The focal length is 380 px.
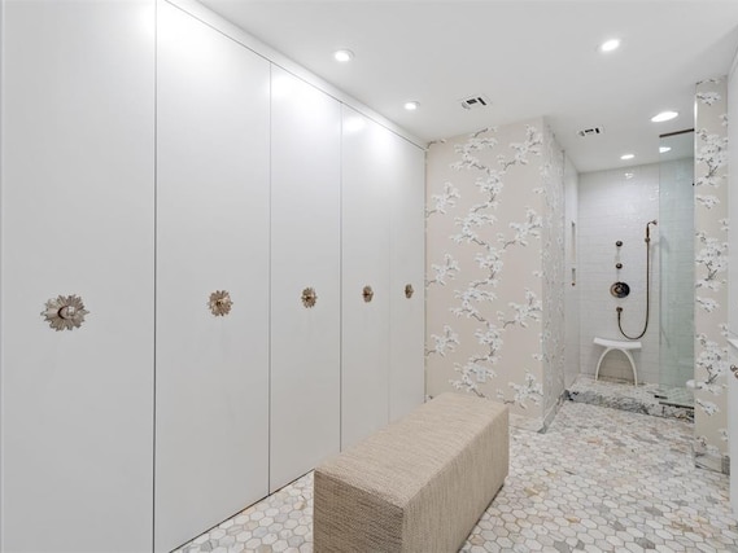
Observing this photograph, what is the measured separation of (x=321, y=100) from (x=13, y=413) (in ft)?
7.25

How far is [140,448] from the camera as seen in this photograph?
63.4 inches

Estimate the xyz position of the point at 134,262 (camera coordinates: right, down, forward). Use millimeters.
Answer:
(-977, -60, 1587)

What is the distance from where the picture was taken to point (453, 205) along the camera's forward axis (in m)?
3.53

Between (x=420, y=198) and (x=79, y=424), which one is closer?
(x=79, y=424)

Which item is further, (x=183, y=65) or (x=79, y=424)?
(x=183, y=65)

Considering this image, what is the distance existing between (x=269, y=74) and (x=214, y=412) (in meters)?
1.85

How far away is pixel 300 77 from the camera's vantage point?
2.34m

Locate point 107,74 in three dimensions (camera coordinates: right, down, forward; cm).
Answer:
(-103, -80, 150)

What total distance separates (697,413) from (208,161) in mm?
3395

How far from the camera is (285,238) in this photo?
2.26 meters

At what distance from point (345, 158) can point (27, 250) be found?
1889mm

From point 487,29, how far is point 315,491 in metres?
2.38

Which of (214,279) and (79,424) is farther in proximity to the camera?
(214,279)

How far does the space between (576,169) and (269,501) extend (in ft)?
15.3

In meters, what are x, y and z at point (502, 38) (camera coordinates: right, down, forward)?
(0.72, -1.28, 2.05)

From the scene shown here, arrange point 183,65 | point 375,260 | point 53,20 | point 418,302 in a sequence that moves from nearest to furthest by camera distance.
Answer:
point 53,20 → point 183,65 → point 375,260 → point 418,302

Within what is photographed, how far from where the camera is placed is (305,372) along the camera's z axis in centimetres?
240

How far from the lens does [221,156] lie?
6.29ft

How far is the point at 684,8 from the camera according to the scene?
183 cm

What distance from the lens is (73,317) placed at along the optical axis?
1.42 m

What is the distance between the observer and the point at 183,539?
5.84ft

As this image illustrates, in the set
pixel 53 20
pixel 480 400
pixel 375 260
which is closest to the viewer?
pixel 53 20
